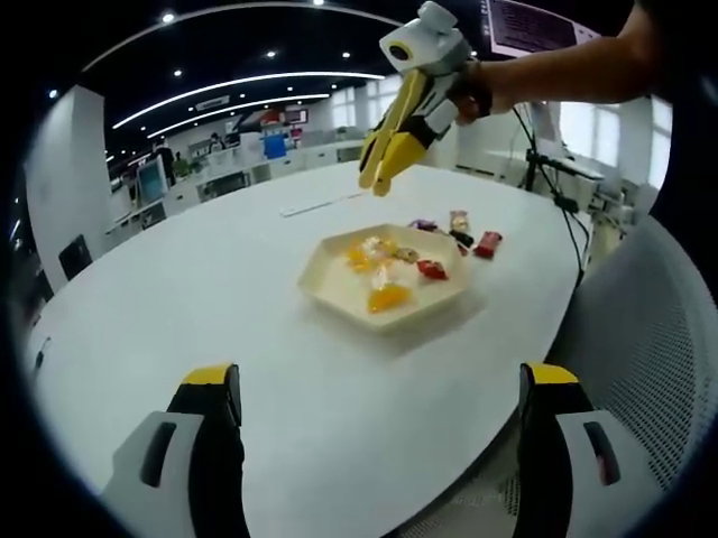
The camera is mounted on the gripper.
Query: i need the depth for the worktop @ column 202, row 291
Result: In camera coordinates, the worktop @ column 202, row 291 has a depth of 0.31 meters.
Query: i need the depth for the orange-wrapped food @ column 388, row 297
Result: In camera coordinates, the orange-wrapped food @ column 388, row 297 has a depth of 0.26 meters.
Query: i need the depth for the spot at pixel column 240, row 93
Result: In camera coordinates, the spot at pixel column 240, row 93 has a depth of 4.07 meters.
